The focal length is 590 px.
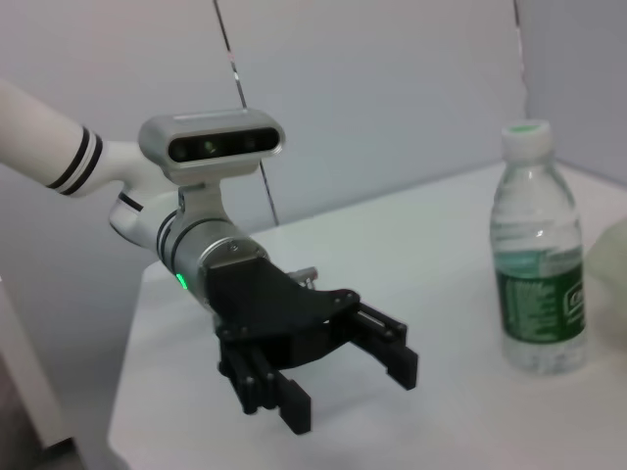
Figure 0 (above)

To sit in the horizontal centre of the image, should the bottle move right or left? left
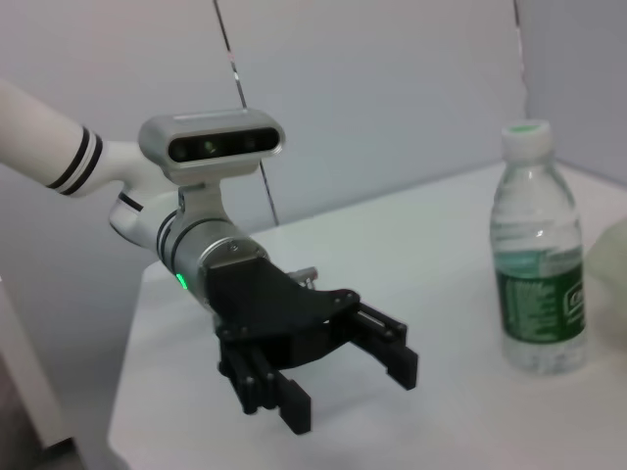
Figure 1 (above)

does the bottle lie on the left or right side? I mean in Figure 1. right
